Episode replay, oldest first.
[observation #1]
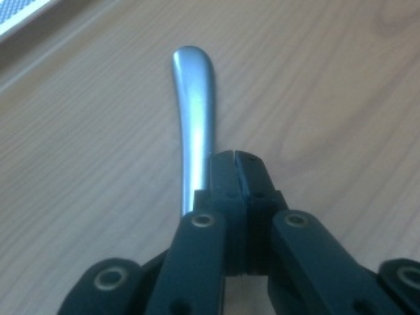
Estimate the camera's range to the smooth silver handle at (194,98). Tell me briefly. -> 0.123 m.
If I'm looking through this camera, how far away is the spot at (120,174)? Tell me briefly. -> Looks like 0.113 m.
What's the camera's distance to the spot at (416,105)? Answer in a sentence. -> Its depth is about 0.136 m.
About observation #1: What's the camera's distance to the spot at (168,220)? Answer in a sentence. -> Its depth is about 0.109 m.
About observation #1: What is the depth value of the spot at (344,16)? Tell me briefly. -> Approximately 0.151 m.
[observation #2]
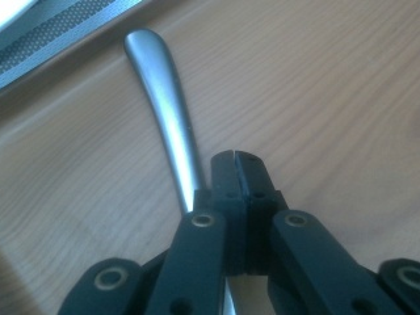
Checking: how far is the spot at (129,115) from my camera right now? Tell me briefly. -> Estimated at 0.122 m.
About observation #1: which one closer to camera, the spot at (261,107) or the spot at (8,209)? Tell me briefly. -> The spot at (8,209), it seems.
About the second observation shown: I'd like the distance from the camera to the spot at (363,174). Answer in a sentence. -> That's 0.121 m.
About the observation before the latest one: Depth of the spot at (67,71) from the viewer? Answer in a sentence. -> The depth is 0.126 m.
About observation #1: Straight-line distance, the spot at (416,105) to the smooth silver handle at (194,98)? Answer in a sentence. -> It comes to 0.106 m.
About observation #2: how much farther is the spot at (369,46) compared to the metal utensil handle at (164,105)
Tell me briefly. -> Around 0.020 m, I think.
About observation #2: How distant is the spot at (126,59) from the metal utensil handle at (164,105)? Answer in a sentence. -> That's roughly 0.031 m.
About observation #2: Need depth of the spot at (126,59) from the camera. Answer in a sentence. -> The spot at (126,59) sits about 0.128 m away.
